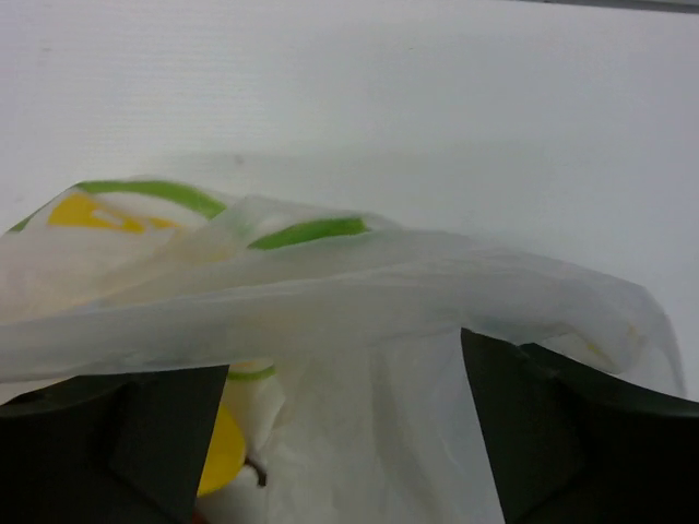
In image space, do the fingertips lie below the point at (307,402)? no
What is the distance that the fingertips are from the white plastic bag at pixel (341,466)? 0.076 m
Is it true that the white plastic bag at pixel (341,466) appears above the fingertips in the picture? no
